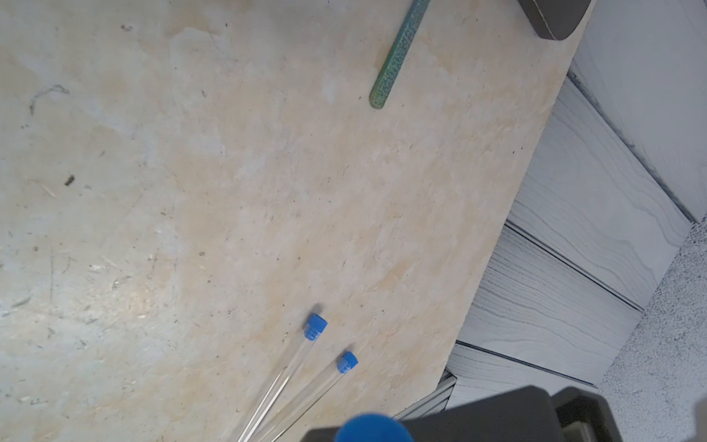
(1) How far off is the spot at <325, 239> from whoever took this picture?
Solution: 31.6 cm.
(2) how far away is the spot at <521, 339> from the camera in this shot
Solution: 64.3 cm.
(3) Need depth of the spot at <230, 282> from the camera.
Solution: 26.3 cm.
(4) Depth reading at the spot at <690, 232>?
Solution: 50.4 cm.
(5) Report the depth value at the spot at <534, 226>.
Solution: 62.9 cm.
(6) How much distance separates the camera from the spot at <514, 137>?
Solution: 49.3 cm.
